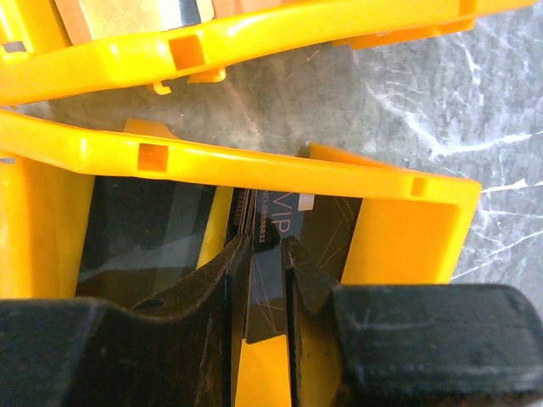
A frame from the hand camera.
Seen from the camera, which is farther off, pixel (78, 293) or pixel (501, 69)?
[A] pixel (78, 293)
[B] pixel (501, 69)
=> [B] pixel (501, 69)
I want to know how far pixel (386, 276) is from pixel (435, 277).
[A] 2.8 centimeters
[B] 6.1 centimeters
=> [A] 2.8 centimeters
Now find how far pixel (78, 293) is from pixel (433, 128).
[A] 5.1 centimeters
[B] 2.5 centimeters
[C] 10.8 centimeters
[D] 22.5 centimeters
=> [D] 22.5 centimeters
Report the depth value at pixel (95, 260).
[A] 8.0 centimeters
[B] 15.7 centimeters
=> [B] 15.7 centimeters
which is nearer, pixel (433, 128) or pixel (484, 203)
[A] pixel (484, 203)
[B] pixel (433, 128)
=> [B] pixel (433, 128)
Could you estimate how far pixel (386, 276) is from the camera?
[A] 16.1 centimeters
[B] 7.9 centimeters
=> [A] 16.1 centimeters
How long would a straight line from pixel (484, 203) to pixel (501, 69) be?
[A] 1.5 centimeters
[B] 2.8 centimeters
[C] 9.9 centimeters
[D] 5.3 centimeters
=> [C] 9.9 centimeters
